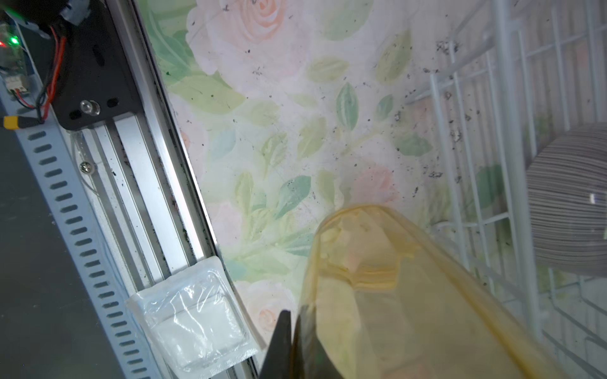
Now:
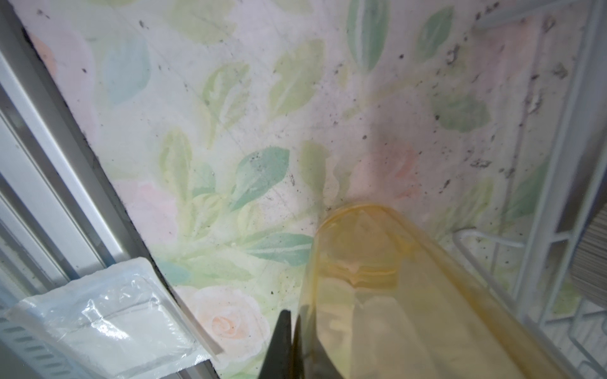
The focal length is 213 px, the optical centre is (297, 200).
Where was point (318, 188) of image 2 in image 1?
[331, 200]
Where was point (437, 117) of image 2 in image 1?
[398, 149]
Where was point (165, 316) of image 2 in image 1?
[226, 307]
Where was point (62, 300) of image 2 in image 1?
[159, 294]
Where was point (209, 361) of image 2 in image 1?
[251, 358]
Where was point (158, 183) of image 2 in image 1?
[232, 204]
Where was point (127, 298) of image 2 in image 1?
[203, 291]
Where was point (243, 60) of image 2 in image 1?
[283, 131]
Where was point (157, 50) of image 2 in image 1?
[240, 131]
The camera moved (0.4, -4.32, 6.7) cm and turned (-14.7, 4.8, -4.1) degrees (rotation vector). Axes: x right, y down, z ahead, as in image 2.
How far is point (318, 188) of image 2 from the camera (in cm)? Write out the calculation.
Match in image 1: (331, 200)
Lens distortion: small
Without the rotation = (331, 200) rotated by (14.7, -4.8, 4.1) degrees = (316, 146)
Shift in y = 146 - 188 = -42 px
Pixels from centre = 146 - 200 = -54 px
Depth = (focal length × move down - pixels from centre × move ahead) / shift = (213 × (-4.32) - (-54) × 6.7) / (-42) = (-920.16 - (-361.8)) / (-42) = -558.36 / (-42) = 13.3 cm
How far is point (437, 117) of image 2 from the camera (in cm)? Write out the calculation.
Match in image 1: (398, 149)
Lens distortion: small
Without the rotation = (398, 149) rotated by (14.7, -4.8, 4.1) degrees = (391, 97)
Shift in x = 391 - 437 = -46 px
Pixels from centre = 391 - 297 = 94 px
Depth = (focal length × move right - pixels from centre × move ahead) / shift = (213 × 0.4 - 94 × 6.7) / (-46) = (85.2 - 629.8) / (-46) = -544.6 / (-46) = 11.8 cm
